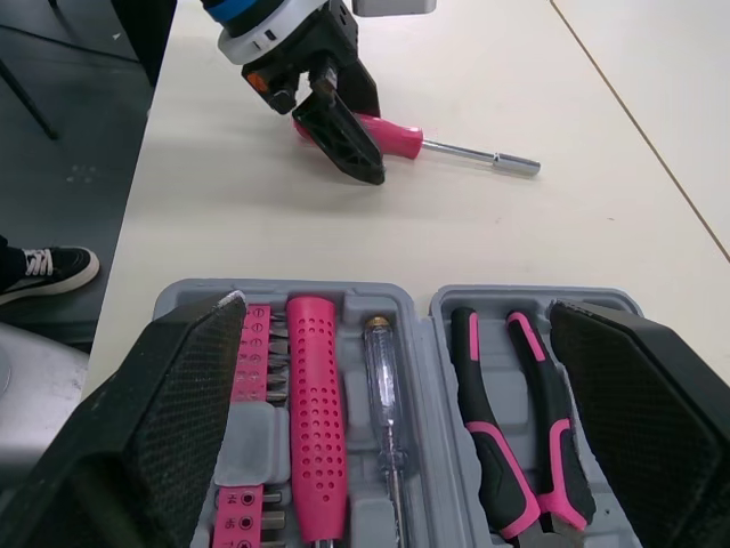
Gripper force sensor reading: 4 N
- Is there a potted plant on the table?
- No, there is no potted plant on the table.
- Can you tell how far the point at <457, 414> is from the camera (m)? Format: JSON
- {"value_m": 0.190}
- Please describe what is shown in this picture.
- An open grey tool case holding pink and black hand tools sits on a pale table, while a robotic gripper beyond it is positioned at a pink-handled tool with a metal shaft.
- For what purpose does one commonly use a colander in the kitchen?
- A colander is commonly used to drain water from foods such as pasta or washed vegetables.
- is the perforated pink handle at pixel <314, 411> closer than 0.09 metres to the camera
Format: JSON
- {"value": false}
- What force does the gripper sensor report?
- The gripper sensor reports a force of 4 N.
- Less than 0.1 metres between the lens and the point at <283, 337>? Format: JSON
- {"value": false}
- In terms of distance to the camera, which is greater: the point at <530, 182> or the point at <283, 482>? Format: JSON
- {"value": "point at <530, 182>"}
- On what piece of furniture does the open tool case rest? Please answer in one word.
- Table
